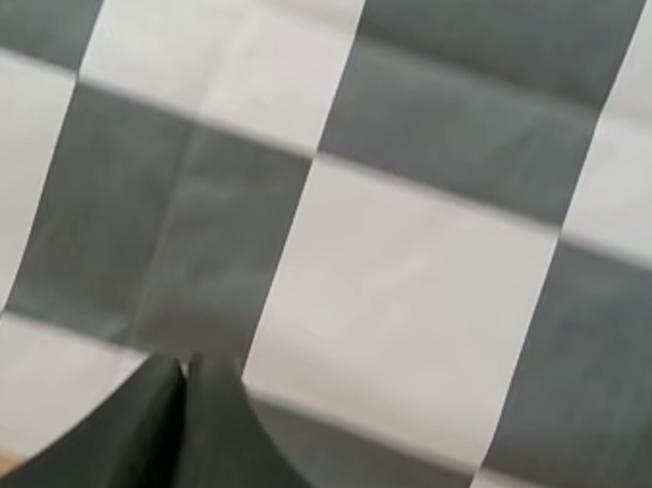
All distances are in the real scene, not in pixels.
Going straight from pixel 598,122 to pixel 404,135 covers 12 cm.
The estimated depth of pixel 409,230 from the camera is 47 cm.
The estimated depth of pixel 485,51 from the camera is 45 cm.
